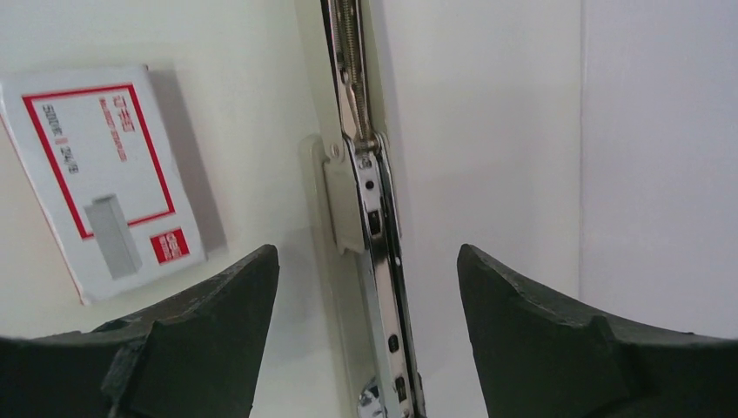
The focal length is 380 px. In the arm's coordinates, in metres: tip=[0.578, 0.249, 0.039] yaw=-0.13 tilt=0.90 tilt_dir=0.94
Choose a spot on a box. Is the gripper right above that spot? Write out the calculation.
Box: at (83, 124)
Spot straight below the gripper: (367, 251)
Error right in the image ≈ -0.089 m
Error up in the image ≈ 0.047 m
Image right, in the arm's axes = (cos(yaw), sin(yaw)) = (cos(-0.13), sin(-0.13)) = (0.992, -0.130)
Image up, in the arm's axes = (-sin(yaw), cos(yaw)) = (0.130, 0.992)
Move = error right × image right + error up × image up = -0.089 × (0.992, -0.130) + 0.047 × (0.130, 0.992) = (-0.082, 0.058) m
Target = tip + move = (0.578, 0.249) + (-0.082, 0.058) = (0.496, 0.307) m
Length of the move = √((-0.082)² + 0.058²) = 0.100 m
Lined up (within 0.02 m)? 0.100 ≥ 0.02, so no
